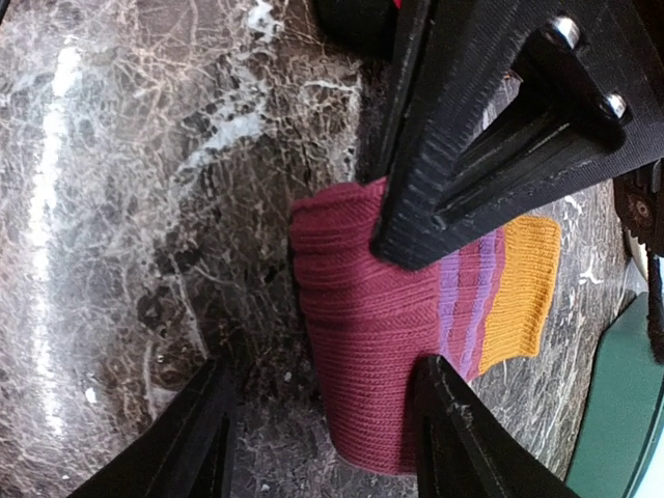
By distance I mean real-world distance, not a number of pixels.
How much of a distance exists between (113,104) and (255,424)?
0.11 metres

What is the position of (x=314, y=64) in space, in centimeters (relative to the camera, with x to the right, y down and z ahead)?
(-0.2, -6.4, 11.2)

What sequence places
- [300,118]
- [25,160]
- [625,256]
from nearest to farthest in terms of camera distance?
[25,160], [300,118], [625,256]

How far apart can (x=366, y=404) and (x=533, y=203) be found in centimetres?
6.4

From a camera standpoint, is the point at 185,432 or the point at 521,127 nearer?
the point at 185,432

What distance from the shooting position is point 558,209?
0.20 m

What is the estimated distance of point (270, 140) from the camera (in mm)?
106

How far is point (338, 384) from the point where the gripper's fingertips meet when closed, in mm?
11

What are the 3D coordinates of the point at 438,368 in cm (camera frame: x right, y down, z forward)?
(2.5, 2.5, 7.0)

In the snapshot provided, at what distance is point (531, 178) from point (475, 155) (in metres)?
0.02

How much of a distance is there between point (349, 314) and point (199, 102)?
7.4 centimetres

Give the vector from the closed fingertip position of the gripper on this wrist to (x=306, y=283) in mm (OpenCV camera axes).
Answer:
(-5, -21, 12)

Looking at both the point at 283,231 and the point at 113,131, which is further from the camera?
the point at 283,231

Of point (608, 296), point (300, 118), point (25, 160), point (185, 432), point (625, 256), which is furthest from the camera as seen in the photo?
point (625, 256)

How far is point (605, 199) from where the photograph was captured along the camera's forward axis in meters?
0.25

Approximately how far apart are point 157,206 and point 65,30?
0.06 m

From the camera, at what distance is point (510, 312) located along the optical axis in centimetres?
14.8

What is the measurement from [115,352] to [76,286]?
0.071ft

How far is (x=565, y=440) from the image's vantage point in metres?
0.26

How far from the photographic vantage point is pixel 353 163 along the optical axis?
0.397 feet

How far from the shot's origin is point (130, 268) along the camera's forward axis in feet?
0.29

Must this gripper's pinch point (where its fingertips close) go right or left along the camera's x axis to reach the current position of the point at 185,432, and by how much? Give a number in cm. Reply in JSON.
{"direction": "left", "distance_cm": 2.4}

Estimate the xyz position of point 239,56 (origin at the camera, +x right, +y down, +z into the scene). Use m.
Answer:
(-0.026, -0.061, 0.099)

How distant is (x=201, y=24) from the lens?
0.09m

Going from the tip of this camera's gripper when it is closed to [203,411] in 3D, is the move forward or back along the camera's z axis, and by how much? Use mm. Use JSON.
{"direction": "back", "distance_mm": 21}

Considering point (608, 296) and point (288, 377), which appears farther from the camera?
point (608, 296)

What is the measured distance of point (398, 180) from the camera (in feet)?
0.23
